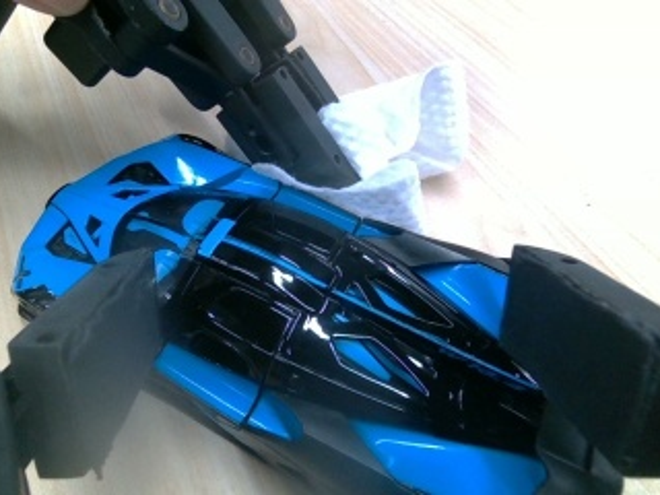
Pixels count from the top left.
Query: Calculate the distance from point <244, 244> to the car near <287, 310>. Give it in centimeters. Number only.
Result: 1.9
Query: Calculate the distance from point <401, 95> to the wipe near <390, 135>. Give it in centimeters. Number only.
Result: 1.3
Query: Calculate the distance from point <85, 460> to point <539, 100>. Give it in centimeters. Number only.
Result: 20.5
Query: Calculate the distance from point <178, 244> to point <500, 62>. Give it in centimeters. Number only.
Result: 17.2
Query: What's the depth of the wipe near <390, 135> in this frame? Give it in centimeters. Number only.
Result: 14.8
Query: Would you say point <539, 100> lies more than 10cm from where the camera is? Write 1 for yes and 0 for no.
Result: 1
